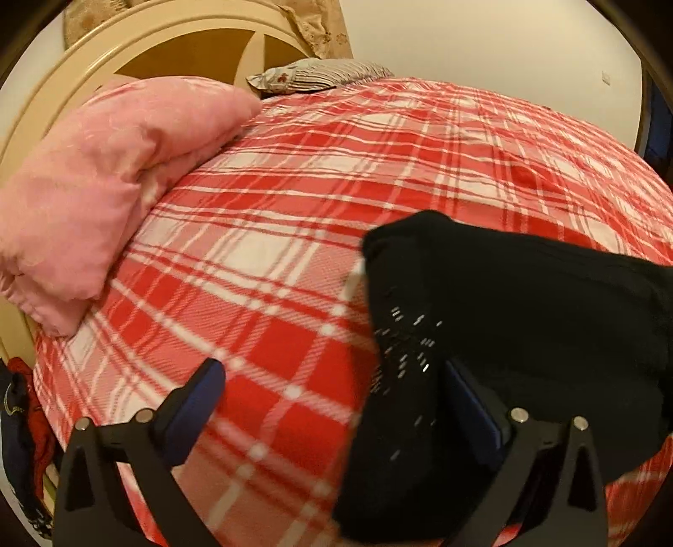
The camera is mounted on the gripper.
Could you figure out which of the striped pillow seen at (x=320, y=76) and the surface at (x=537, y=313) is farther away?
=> striped pillow seen at (x=320, y=76)
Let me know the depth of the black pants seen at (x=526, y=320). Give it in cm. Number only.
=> 9.4
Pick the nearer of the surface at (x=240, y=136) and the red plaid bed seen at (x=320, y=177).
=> red plaid bed seen at (x=320, y=177)
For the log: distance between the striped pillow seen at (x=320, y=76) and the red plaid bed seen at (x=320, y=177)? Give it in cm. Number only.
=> 72.4
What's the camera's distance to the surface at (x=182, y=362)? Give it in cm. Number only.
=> 14.5
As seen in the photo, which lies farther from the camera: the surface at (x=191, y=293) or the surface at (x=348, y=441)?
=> surface at (x=191, y=293)
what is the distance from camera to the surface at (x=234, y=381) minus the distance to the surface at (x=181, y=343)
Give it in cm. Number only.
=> -2.0
